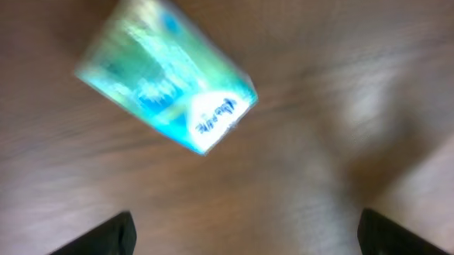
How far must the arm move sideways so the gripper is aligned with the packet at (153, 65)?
Left: 4.1 centimetres

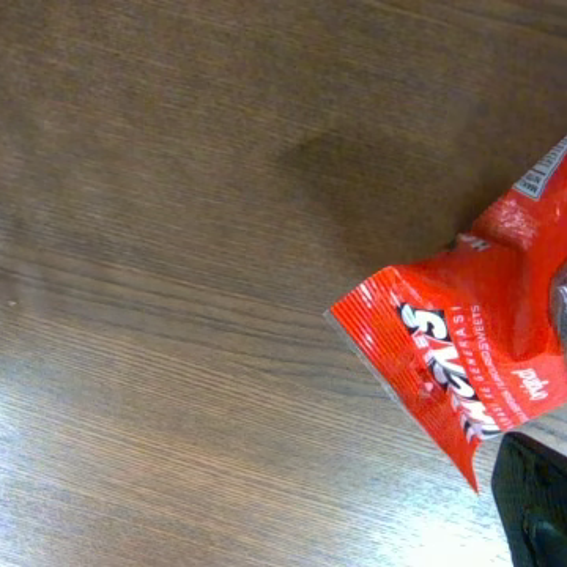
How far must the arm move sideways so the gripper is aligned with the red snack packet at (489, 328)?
Right: 8.7 centimetres

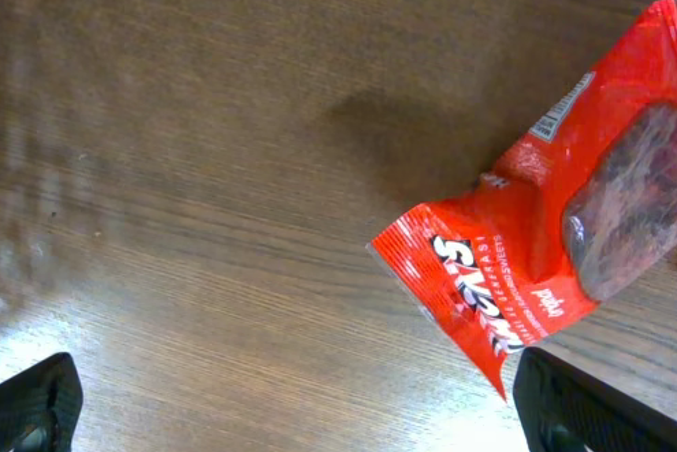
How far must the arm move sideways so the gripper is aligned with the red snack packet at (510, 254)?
Right: 8.6 centimetres

